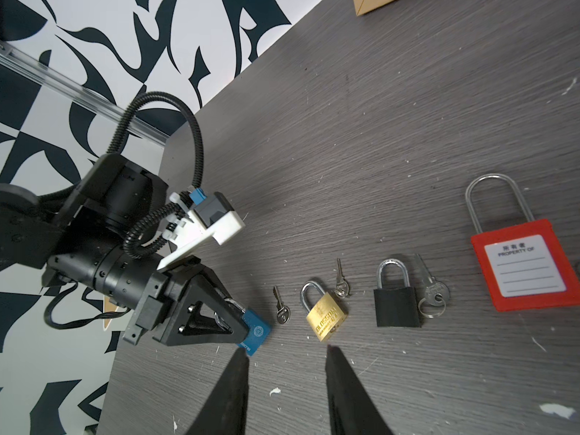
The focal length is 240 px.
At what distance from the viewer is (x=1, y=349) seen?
48.1 cm

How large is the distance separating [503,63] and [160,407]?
1.894 feet

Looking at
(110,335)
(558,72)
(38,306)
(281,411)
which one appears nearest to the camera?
(558,72)

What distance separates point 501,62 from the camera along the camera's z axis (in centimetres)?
20.2

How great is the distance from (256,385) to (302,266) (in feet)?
0.441

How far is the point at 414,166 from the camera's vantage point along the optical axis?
0.225 m

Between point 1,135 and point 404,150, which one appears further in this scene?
point 1,135

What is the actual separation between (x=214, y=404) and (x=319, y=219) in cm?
22.5

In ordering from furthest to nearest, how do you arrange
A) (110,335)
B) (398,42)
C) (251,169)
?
(110,335) > (251,169) > (398,42)

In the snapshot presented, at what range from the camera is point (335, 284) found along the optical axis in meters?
0.242

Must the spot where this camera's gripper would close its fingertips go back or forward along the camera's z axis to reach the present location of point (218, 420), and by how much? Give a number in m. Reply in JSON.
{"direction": "back", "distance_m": 0.034}

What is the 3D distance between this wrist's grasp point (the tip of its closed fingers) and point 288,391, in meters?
0.186

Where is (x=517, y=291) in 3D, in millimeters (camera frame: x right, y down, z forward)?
(132, 41, 142)

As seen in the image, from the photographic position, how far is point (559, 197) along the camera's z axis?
157 millimetres

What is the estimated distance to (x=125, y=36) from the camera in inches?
20.70

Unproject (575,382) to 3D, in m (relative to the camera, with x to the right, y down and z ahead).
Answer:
(0.155, 0.083, 0.132)

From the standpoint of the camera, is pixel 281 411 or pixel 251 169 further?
pixel 251 169

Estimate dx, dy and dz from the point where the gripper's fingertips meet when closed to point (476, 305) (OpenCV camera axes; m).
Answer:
(0.130, 0.005, 0.074)

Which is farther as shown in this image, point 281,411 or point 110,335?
point 110,335

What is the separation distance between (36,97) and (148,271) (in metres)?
0.678

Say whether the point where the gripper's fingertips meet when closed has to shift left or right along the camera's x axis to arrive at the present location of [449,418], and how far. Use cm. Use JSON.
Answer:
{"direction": "right", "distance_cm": 10.8}

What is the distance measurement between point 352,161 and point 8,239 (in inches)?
12.42

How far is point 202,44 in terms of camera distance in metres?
0.530

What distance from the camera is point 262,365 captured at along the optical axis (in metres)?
0.272

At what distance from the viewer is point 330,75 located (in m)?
0.339

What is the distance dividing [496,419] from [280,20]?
597 millimetres

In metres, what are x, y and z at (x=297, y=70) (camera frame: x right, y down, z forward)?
(0.012, -0.222, 0.397)
